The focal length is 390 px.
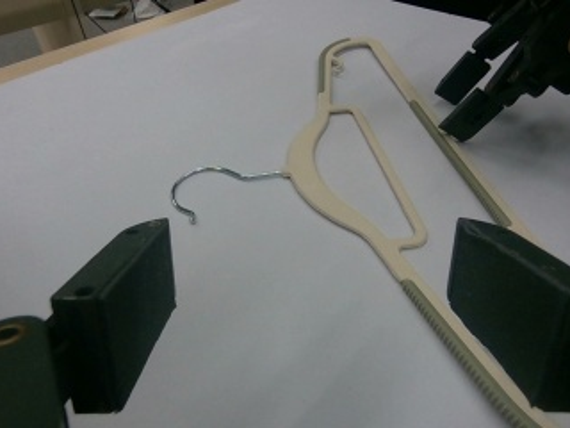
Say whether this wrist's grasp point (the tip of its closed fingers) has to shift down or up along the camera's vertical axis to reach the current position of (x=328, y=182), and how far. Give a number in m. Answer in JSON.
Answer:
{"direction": "up", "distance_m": 0.029}

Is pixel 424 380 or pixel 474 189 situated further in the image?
pixel 474 189

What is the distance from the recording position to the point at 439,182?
0.265m

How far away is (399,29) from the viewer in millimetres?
456

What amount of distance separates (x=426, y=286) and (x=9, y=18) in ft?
5.425

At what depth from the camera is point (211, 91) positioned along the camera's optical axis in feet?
1.168

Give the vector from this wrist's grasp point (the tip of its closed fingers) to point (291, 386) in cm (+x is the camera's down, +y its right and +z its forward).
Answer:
(6.8, -0.6, 5.6)

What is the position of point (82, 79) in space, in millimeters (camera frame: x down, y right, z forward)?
(-132, -199, 377)

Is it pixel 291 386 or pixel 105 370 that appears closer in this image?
pixel 105 370

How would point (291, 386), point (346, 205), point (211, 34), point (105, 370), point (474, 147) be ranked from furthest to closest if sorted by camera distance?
point (211, 34), point (474, 147), point (346, 205), point (291, 386), point (105, 370)

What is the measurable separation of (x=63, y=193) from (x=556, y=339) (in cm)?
27.7

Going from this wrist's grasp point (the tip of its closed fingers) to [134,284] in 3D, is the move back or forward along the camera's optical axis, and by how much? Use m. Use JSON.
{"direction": "back", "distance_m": 0.037}

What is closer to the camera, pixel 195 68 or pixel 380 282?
pixel 380 282

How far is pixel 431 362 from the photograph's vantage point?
0.578 feet

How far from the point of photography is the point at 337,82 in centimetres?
36.9

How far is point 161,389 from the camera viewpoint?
16.8 cm

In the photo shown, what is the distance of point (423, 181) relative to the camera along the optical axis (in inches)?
10.47

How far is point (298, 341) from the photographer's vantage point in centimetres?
18.4

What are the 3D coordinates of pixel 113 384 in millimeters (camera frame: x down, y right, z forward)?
(30, -31, 68)

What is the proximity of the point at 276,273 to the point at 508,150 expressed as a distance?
20.7cm

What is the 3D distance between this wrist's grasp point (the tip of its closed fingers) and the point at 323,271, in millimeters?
102

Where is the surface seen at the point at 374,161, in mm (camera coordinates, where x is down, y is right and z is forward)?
(-38, 65, 282)

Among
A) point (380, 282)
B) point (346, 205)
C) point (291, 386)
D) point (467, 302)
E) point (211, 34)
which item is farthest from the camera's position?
point (211, 34)

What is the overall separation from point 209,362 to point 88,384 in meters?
0.115

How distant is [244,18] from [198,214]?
0.343 meters

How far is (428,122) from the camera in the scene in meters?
0.317

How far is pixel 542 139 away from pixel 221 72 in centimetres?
28.9
